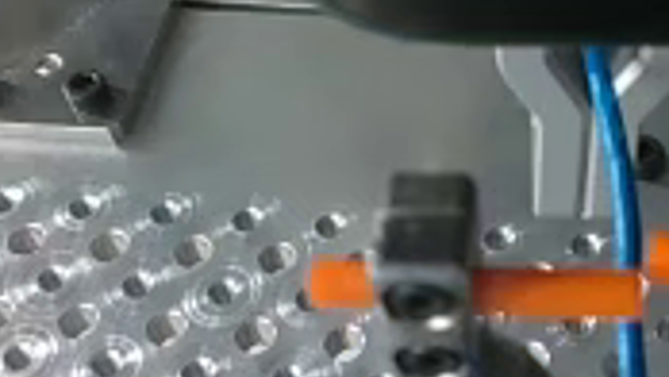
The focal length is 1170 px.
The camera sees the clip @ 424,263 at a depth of 6 cm.
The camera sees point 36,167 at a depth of 30 cm.
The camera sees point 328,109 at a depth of 30 cm.
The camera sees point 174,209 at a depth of 29 cm.
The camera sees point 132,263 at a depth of 28 cm.
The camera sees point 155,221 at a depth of 29 cm.
